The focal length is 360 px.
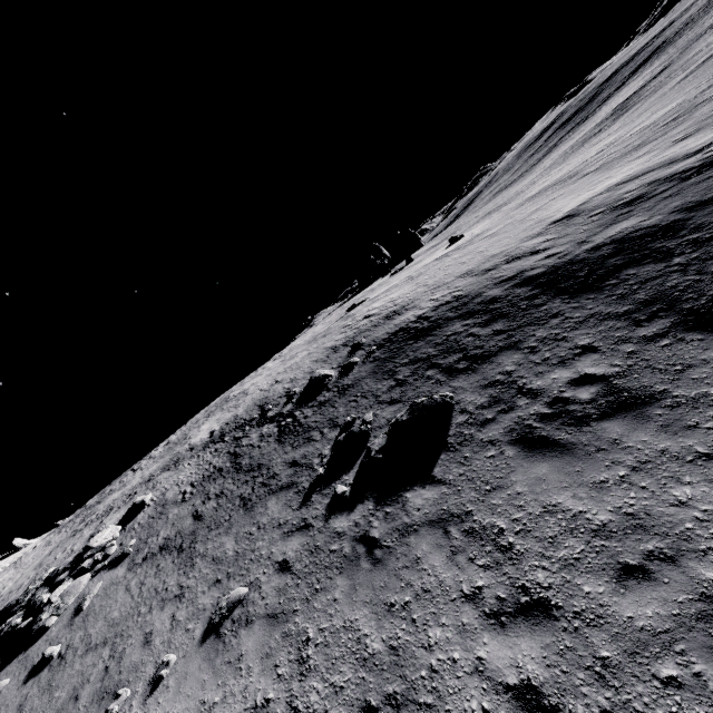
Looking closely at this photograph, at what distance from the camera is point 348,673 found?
577 centimetres

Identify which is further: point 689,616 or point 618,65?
point 618,65

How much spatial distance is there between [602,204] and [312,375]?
15.1 m

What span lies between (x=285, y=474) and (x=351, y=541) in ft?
16.0

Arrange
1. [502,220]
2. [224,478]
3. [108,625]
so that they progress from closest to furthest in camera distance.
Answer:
[108,625] → [224,478] → [502,220]

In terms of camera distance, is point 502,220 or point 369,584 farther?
point 502,220

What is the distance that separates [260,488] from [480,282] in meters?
12.6

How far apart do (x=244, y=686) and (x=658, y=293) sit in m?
12.2

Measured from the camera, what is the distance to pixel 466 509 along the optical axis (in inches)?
276

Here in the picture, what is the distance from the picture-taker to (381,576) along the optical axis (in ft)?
22.6

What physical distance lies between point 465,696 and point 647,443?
4.68m

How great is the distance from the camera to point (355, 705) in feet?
17.4

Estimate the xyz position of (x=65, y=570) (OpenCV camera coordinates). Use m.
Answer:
(-11.71, 8.62, 14.33)

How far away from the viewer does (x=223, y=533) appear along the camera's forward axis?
11391 mm

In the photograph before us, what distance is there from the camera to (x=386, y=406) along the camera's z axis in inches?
482

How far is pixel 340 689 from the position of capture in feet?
18.5

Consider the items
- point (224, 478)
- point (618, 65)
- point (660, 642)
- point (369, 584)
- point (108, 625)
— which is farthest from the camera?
point (618, 65)

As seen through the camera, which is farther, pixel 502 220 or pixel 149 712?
pixel 502 220

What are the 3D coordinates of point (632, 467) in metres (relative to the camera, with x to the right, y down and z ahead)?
(4.42, 1.78, 5.71)

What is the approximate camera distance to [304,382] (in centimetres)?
1955

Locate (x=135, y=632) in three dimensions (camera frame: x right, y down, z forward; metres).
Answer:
(-5.98, 7.45, 9.63)

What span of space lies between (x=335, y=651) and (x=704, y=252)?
1182 cm

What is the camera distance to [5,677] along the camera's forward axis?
1093 cm
